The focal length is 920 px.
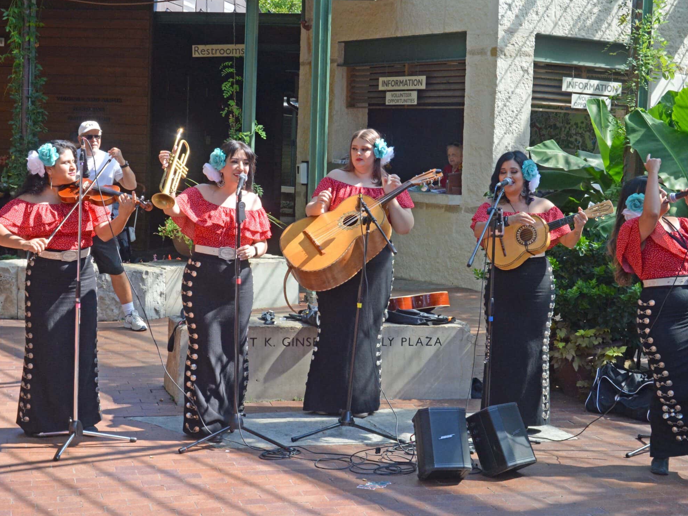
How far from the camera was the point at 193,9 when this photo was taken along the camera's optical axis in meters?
16.4

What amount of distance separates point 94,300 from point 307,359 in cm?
177

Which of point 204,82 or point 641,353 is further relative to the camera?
point 204,82

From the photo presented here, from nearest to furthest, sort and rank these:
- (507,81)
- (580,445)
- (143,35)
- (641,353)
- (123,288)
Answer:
(580,445) → (641,353) → (123,288) → (507,81) → (143,35)

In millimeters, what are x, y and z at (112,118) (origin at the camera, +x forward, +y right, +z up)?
(14116, -3558, 2137)

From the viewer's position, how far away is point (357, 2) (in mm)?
12031

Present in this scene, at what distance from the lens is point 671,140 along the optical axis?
24.8ft

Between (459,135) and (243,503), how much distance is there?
7978mm

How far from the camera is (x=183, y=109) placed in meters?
15.5

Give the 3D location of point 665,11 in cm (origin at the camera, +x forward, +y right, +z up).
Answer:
(1150, 403, 309)

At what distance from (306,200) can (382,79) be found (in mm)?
1855

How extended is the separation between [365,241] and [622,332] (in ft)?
8.58

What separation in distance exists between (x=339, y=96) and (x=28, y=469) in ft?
26.7

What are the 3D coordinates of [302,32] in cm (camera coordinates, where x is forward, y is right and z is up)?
(1241, -56, 305)

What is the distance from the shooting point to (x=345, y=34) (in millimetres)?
12149

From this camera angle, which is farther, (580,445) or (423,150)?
(423,150)

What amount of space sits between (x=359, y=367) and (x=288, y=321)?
0.90 metres

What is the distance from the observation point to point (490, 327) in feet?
19.3

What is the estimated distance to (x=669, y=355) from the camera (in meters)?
5.34

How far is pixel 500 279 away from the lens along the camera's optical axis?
5.98m

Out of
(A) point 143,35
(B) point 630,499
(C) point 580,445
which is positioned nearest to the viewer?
(B) point 630,499

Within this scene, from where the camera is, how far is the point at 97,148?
7.42 metres
